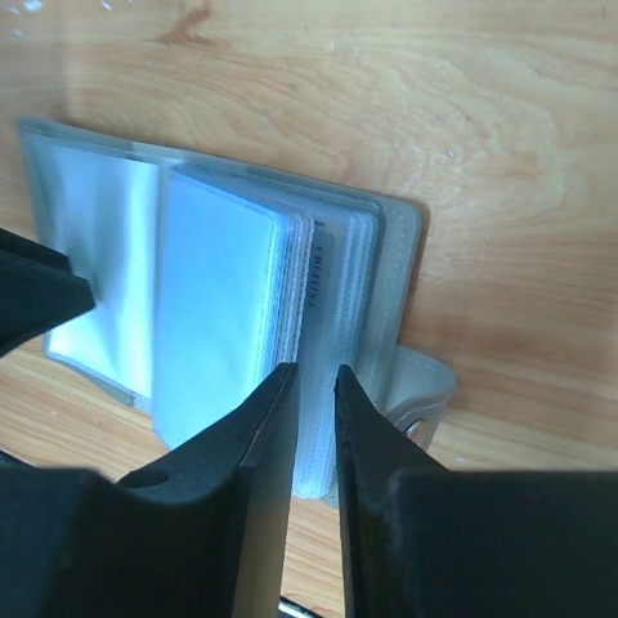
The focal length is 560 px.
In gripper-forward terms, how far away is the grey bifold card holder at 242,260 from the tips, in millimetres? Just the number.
30

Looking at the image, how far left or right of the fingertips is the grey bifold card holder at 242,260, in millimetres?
20 left

